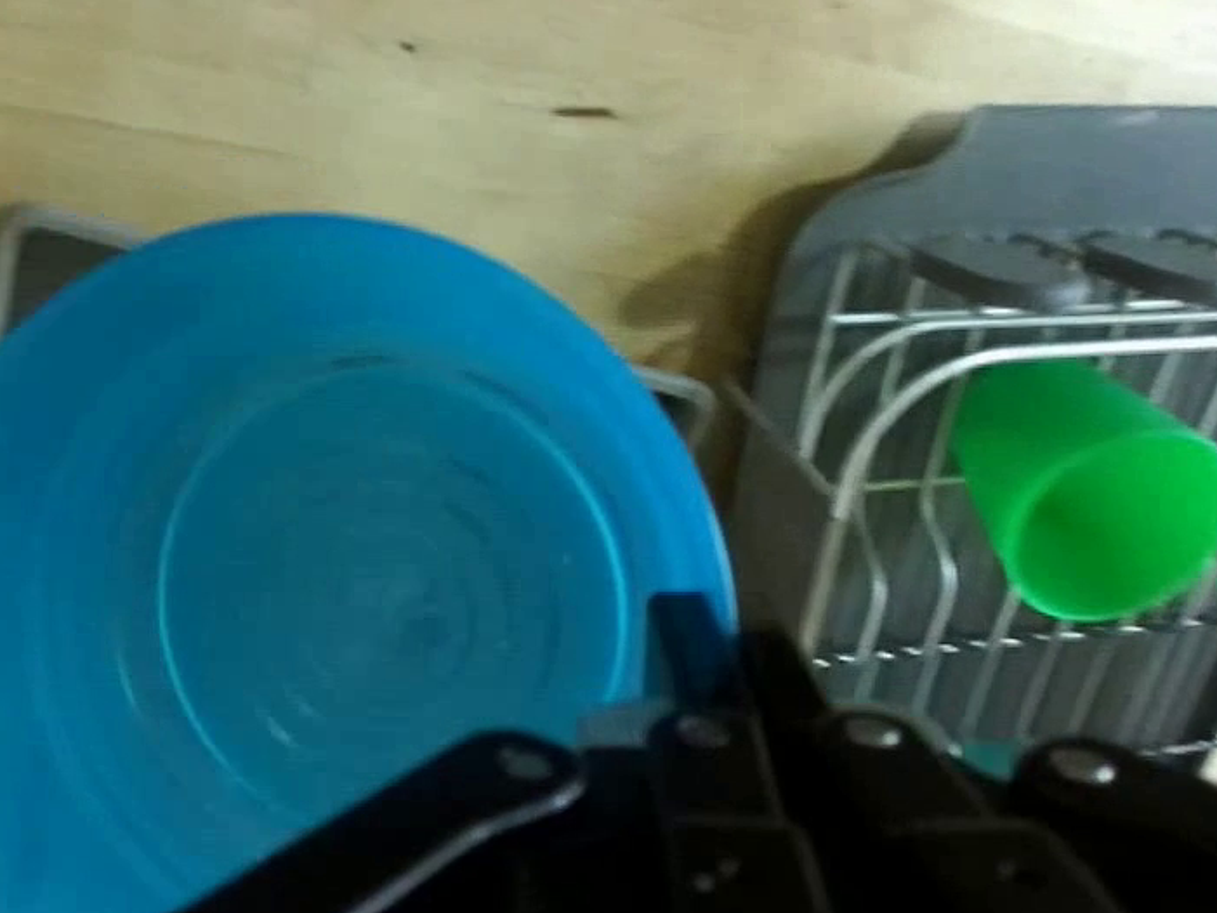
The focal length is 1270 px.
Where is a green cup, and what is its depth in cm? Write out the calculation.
Location: (1132, 512)
Edges: (1051, 361), (1154, 604)
Size in pixels = √((1154 − 1051)² + (604 − 361)²) = 264 px
True size ≈ 9.2 cm
Depth = focal length × true size ÷ size in pixels = 1270 × 9.2 ÷ 264 = 44.3 cm
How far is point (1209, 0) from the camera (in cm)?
46.8
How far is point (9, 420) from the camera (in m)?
0.181
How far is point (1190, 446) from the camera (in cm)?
41.2
